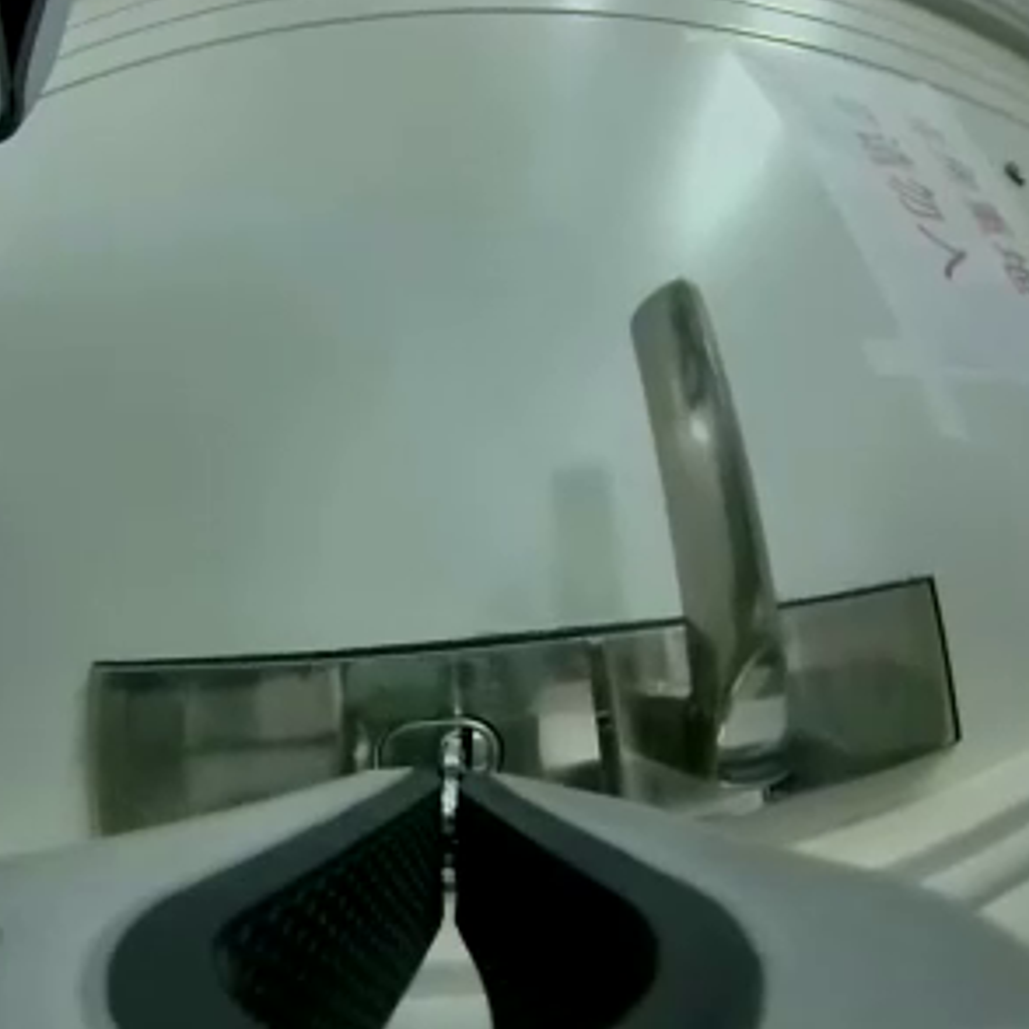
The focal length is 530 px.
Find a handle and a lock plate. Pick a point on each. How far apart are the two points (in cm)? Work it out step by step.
Handle: at (701, 498), depth ≈ 12.4 cm
Lock plate: at (208, 722), depth ≈ 15.9 cm
Gap in the image plane ≈ 16.0 cm
Depth gap = 15.9 - 12.4 = 3.5 cm
Straight-line distance = √(gap in the image plane² + depth gap²) = √(16.0² + 3.5²) = 16.4 cm
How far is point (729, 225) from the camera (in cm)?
23.6
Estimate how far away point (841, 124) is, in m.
0.28
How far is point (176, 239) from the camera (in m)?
0.24
